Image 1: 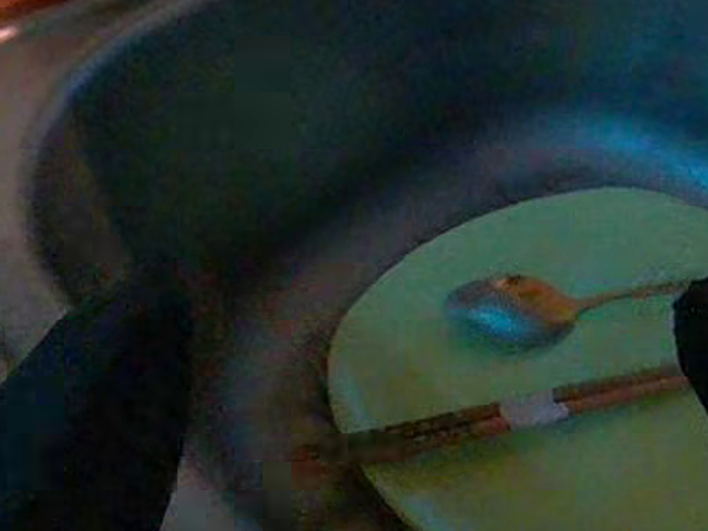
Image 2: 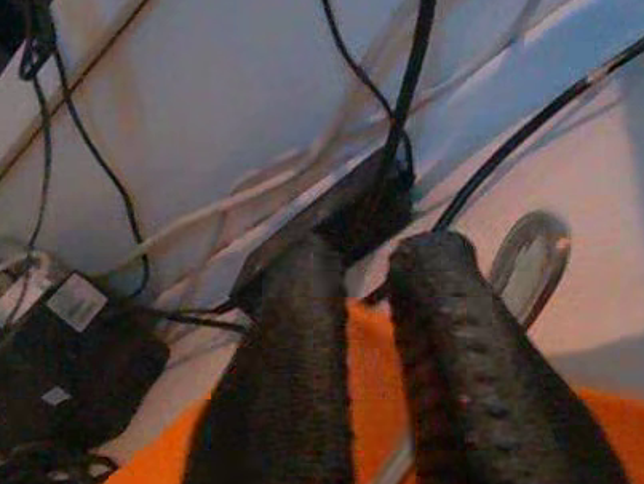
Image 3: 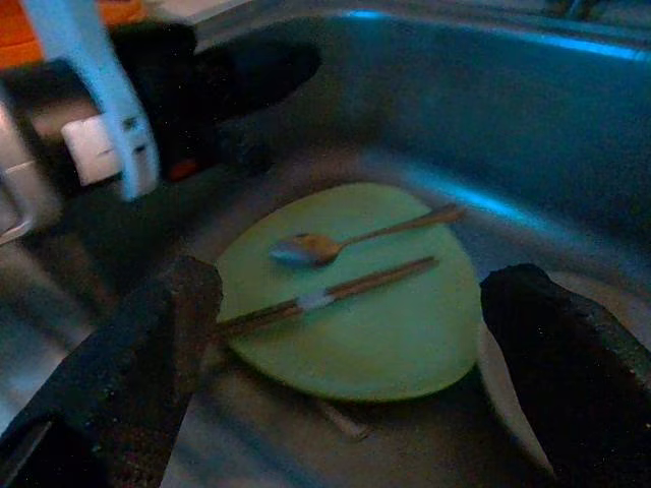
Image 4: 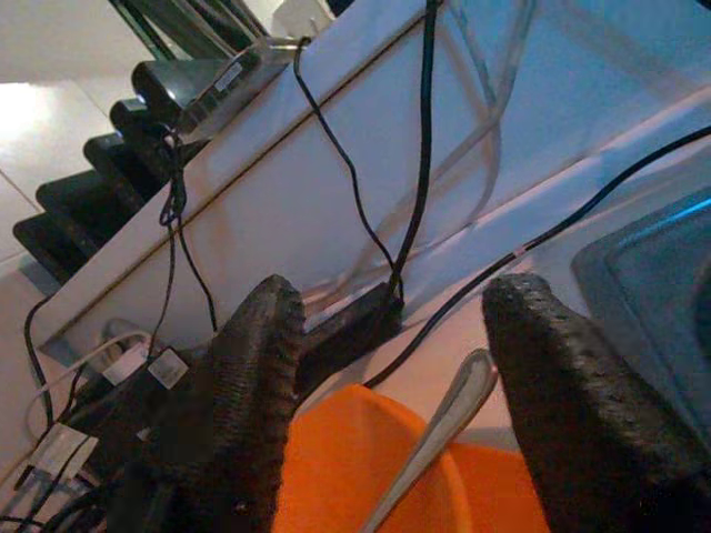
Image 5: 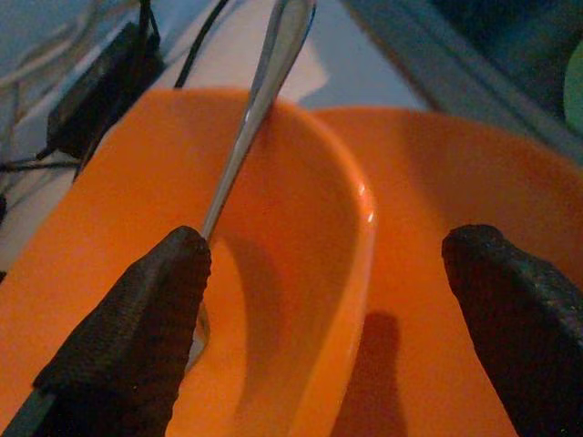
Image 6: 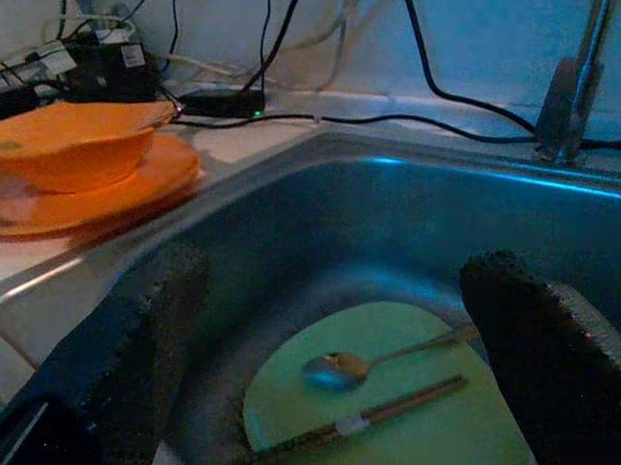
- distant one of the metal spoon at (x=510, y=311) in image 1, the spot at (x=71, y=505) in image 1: The metal spoon at (x=510, y=311) in image 1
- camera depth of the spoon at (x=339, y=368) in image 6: 35.6 centimeters
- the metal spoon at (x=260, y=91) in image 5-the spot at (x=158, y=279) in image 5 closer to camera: The spot at (x=158, y=279) in image 5
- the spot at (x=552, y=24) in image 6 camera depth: 36.5 centimeters
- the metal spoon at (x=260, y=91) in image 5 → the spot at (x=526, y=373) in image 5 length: 10.8 centimeters
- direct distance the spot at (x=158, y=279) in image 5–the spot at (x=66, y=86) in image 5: 37.0 centimeters
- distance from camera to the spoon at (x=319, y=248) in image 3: 35.5 centimeters
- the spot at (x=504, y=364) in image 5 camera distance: 7.5 centimeters
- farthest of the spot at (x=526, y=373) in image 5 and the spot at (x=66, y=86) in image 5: The spot at (x=66, y=86) in image 5
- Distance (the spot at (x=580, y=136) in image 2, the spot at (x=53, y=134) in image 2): 35.2 centimeters
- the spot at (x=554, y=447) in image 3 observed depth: 7.6 centimeters
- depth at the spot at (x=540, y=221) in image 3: 37.2 centimeters
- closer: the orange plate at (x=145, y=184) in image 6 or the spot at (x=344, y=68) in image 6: The orange plate at (x=145, y=184) in image 6
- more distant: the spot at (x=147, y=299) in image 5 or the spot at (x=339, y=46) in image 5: The spot at (x=339, y=46) in image 5
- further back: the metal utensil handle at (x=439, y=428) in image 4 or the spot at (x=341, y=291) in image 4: The spot at (x=341, y=291) in image 4
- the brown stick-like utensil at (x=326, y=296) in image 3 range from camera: 32.7 centimeters
